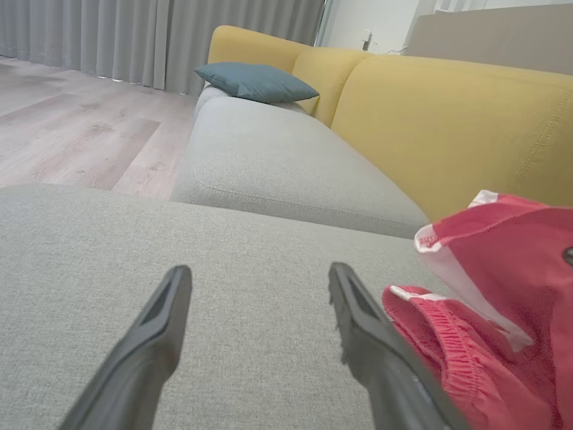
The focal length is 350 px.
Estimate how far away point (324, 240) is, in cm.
46.1
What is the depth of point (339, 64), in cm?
170.0
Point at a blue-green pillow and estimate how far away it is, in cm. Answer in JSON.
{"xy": [259, 83], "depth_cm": 165.9}
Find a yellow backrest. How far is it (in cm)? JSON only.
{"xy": [466, 127], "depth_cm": 77.4}
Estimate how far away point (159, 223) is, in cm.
41.0
